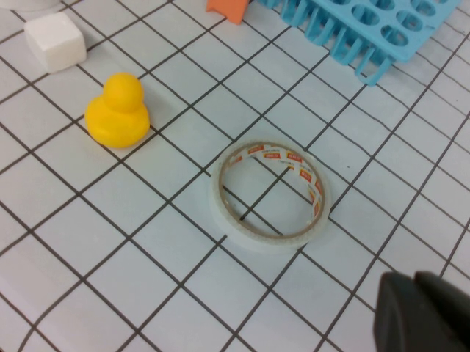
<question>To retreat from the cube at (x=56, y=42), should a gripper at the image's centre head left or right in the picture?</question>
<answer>right</answer>
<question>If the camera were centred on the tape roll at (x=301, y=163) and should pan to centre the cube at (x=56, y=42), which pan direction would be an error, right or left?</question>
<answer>right</answer>
